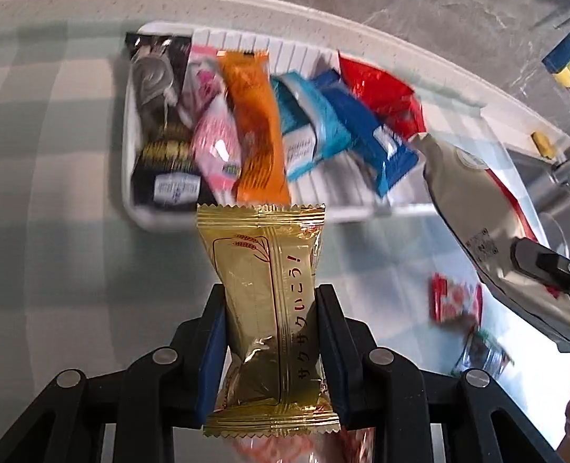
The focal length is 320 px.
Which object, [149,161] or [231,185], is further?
[231,185]

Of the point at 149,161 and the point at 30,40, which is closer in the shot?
the point at 149,161

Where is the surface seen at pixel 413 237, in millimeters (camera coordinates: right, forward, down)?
(117, 282, 6)

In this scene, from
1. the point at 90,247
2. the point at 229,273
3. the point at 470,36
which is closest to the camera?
the point at 229,273

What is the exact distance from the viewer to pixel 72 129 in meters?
0.192

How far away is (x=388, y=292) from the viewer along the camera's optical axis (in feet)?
0.806

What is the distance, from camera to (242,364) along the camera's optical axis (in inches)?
4.08

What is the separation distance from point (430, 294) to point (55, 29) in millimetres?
417

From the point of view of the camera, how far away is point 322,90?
284 millimetres

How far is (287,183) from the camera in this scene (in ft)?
0.805

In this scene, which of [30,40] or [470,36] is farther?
[470,36]

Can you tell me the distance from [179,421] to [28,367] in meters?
0.135

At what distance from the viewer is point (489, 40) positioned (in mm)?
355

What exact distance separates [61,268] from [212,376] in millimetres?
136

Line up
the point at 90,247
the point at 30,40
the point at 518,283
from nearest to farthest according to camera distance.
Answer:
the point at 518,283 < the point at 90,247 < the point at 30,40

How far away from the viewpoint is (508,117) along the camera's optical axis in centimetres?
55.0

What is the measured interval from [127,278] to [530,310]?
0.765ft

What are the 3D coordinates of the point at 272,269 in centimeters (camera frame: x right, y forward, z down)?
(-0.4, 11.5, 1.4)

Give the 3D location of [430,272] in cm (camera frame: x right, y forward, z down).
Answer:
(13.1, 27.3, 3.8)

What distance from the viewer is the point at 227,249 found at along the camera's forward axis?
4.66 inches

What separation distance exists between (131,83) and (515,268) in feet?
0.874

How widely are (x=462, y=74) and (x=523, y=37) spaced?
0.144m

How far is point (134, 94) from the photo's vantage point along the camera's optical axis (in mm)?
188
